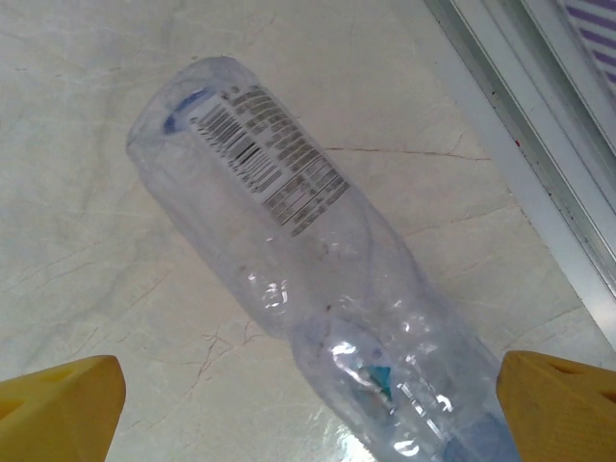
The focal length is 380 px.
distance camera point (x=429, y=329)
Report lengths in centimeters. About 11.8 cm.
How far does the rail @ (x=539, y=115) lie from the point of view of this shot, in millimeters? That's 143 mm.
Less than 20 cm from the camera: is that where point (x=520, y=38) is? Yes.
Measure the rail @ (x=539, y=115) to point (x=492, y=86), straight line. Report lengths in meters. My estimate is 0.021 m.
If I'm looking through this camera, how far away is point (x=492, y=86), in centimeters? Point (x=492, y=86) sits about 14.3 cm away.
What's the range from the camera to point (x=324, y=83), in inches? It's about 5.8 in away.
